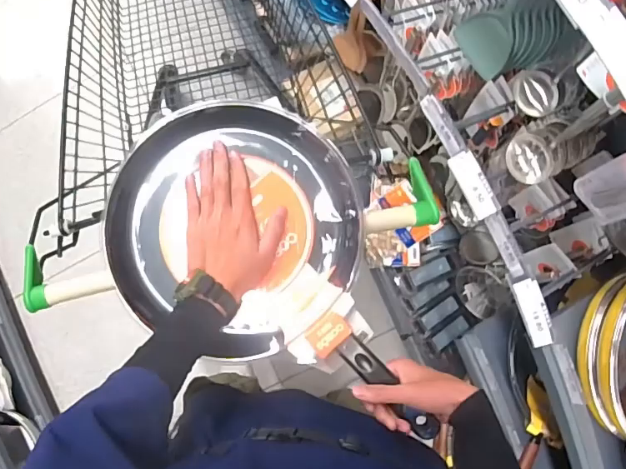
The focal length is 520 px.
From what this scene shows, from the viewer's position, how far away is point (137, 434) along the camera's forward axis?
1.333 ft

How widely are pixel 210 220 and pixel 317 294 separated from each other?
150 millimetres

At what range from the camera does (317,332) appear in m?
0.552

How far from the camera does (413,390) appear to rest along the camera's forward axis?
0.506 meters

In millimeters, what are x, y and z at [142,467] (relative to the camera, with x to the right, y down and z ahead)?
(-142, 194, 384)

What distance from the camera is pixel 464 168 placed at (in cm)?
76.1

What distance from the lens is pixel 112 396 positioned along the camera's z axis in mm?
408

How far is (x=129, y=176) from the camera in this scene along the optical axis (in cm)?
56.7

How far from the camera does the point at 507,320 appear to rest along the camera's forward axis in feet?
3.433

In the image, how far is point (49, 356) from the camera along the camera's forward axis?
1.507 meters

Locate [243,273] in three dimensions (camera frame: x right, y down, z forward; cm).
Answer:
(-7.7, 4.3, 57.0)

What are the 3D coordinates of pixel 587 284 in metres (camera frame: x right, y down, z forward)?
(0.610, 0.083, 1.023)

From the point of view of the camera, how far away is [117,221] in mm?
554
